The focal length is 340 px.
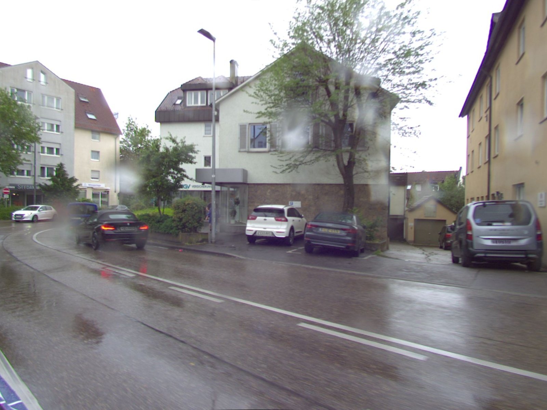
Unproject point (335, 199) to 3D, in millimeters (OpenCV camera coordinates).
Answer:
(3065, -265, 17177)

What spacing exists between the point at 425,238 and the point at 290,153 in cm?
1769

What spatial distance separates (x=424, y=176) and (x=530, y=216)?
188ft

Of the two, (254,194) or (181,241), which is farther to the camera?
(254,194)

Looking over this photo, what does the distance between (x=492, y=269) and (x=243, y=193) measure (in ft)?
40.7

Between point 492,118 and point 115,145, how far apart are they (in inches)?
1792

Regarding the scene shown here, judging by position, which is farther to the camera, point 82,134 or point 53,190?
point 82,134

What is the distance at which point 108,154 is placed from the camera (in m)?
47.2

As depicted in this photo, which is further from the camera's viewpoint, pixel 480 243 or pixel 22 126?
pixel 22 126

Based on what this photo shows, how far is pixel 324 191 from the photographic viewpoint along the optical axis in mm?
17242

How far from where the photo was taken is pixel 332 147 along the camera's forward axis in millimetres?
14384

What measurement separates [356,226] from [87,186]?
44.3 meters

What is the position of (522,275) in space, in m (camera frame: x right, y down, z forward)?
(6.19, 1.71, 8.81)

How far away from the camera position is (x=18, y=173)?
121 ft

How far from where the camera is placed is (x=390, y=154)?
17.0 metres

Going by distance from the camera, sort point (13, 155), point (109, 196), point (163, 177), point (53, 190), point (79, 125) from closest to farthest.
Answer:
point (163, 177) < point (13, 155) < point (53, 190) < point (79, 125) < point (109, 196)

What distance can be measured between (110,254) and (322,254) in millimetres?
6652

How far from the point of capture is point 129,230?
1116cm

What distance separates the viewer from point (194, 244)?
12.6m

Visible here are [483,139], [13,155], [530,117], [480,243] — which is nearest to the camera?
[480,243]

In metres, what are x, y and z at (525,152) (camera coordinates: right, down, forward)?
(8.58, -1.75, 12.05)

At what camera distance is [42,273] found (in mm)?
38477

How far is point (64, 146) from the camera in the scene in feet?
132
